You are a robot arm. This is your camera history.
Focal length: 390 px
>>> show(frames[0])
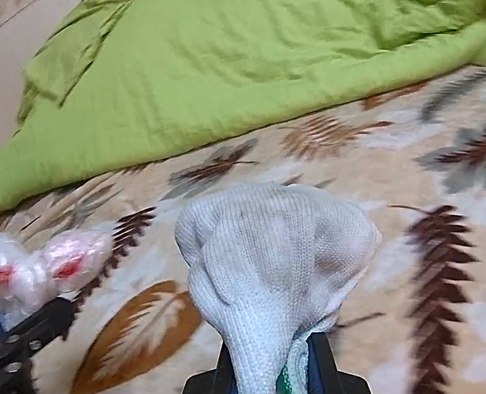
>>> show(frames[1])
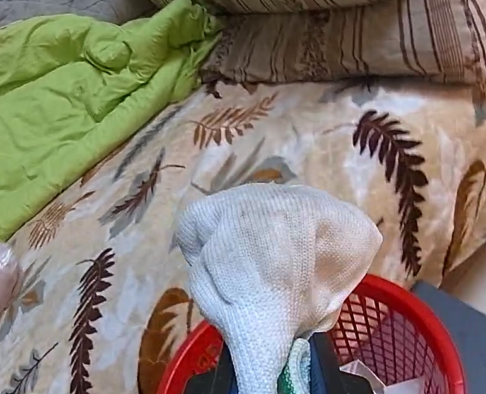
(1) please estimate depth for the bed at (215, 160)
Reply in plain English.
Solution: The bed at (215, 160) is at a depth of 51.0 cm.
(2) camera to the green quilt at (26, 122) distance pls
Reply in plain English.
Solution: From where the picture was taken, the green quilt at (26, 122) is about 79.9 cm away.
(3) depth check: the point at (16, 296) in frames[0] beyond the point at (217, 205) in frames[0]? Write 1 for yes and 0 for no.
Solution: 1
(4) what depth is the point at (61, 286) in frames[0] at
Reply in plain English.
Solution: The point at (61, 286) in frames[0] appears at a camera distance of 19.0 cm.
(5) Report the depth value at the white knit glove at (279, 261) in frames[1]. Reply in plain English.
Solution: The distance between the camera and the white knit glove at (279, 261) in frames[1] comes out to 10.3 cm.
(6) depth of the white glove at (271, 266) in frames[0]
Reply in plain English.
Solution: The distance between the lens and the white glove at (271, 266) in frames[0] is 10.2 cm.
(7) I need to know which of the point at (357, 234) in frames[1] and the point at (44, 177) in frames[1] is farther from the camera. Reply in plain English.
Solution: Between the point at (357, 234) in frames[1] and the point at (44, 177) in frames[1], the object deeper in the scene is the point at (44, 177) in frames[1].
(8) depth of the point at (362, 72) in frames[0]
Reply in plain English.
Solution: From where the picture was taken, the point at (362, 72) in frames[0] is about 60.8 cm away.
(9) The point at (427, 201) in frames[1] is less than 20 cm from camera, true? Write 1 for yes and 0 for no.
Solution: 0
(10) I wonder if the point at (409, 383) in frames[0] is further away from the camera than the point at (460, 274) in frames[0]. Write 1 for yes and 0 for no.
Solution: 0
